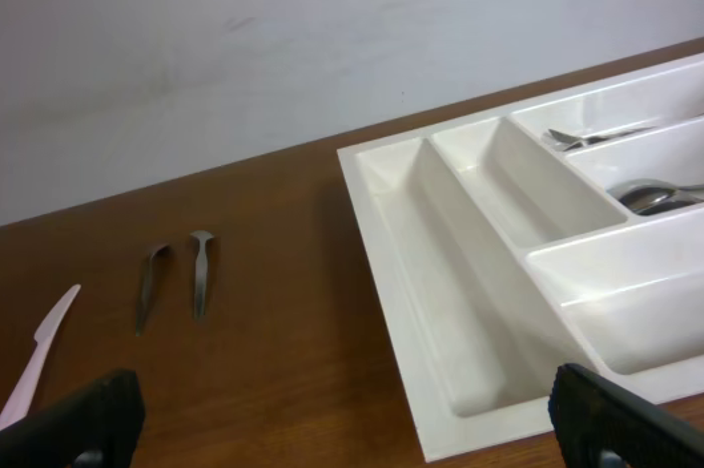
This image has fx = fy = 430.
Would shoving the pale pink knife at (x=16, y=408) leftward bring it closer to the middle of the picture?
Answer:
no
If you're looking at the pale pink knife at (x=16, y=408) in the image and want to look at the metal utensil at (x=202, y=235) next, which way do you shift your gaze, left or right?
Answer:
right
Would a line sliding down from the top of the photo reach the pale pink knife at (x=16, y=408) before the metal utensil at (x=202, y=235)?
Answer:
no
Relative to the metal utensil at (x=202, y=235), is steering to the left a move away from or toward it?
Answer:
toward
